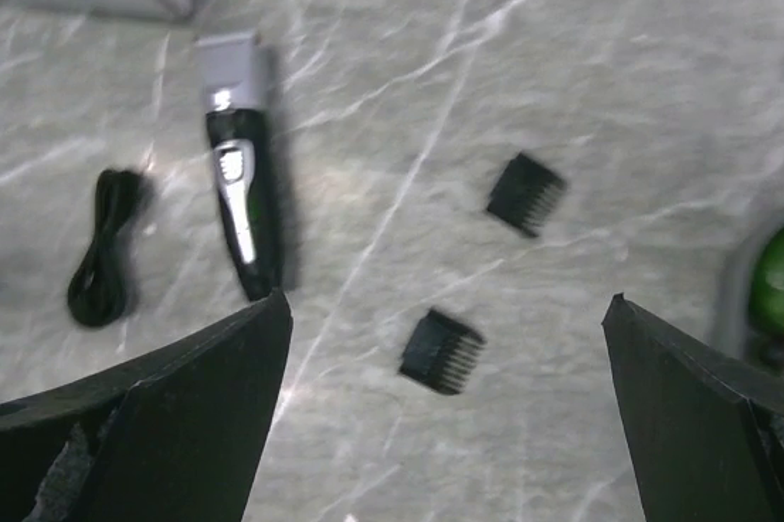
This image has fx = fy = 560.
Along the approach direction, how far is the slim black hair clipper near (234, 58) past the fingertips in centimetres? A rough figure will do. 24
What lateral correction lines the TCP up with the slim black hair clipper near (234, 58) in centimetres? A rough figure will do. 15 to the left
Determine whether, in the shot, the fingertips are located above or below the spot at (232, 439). above
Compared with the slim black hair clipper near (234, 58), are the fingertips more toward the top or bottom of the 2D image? bottom
